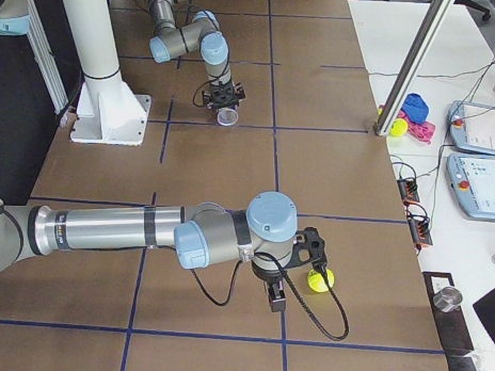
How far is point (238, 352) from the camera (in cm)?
99.1
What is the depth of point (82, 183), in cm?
130.7
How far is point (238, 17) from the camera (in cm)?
191.0
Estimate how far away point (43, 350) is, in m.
0.99
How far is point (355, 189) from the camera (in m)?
1.30
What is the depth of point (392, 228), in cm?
120.4
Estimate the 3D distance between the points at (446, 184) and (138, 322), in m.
1.20
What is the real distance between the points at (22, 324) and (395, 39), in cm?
209.5
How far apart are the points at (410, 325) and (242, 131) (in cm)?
83.7
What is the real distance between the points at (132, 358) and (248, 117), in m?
0.96
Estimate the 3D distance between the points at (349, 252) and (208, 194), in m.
0.47
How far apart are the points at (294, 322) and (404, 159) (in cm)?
86.9
